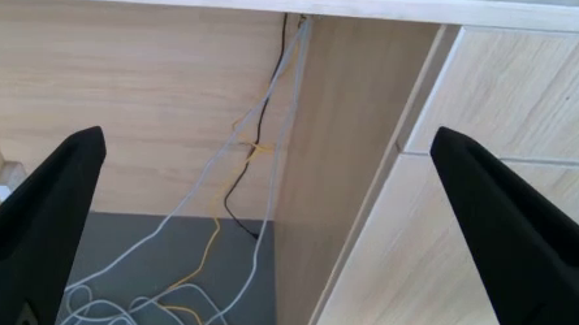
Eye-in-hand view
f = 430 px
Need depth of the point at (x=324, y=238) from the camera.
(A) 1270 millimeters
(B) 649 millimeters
B
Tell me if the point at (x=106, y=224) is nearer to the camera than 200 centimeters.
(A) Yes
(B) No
A
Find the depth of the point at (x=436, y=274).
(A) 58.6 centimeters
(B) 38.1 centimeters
A
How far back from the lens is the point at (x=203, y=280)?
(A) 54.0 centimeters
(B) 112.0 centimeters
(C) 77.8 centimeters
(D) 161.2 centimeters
B
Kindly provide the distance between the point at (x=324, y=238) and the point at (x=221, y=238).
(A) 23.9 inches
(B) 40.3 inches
A
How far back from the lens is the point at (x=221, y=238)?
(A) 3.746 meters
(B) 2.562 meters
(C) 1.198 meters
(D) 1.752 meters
C
